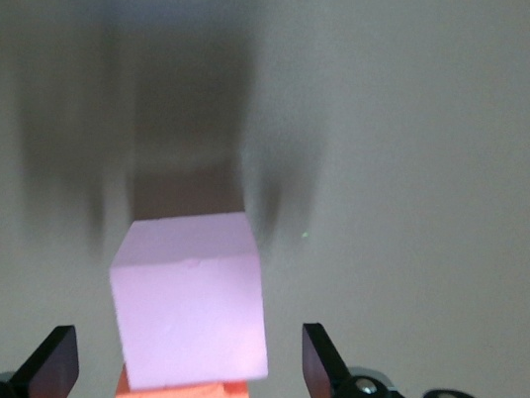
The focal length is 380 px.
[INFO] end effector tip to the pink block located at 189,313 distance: 0.012 metres.
